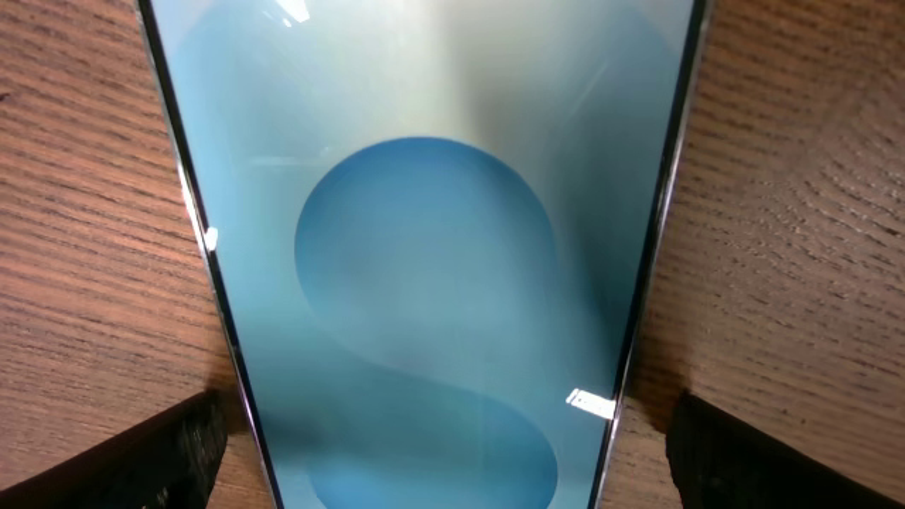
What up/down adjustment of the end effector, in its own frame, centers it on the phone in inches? 2.3 inches up
